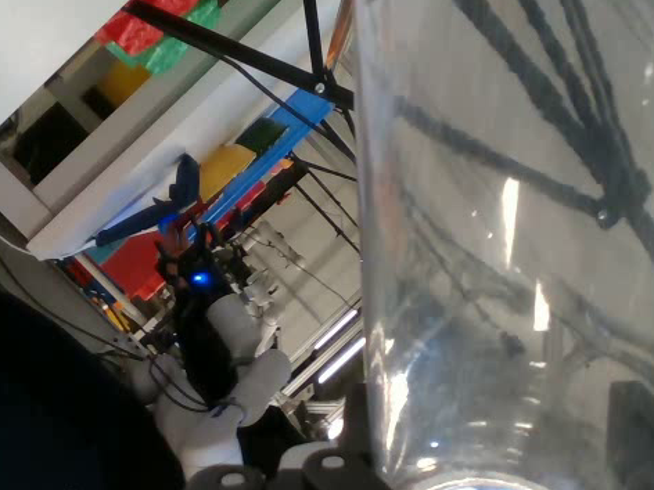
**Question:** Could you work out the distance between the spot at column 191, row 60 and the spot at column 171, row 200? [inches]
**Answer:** 14.2 in

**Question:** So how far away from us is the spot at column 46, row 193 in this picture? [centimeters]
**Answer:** 118.7 cm

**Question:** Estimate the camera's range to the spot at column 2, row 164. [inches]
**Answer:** 47.2 in

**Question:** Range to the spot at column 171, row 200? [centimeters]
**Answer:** 147.4 cm

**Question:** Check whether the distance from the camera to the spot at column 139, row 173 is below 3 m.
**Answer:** Yes

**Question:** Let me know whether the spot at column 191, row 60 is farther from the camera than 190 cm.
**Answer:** No

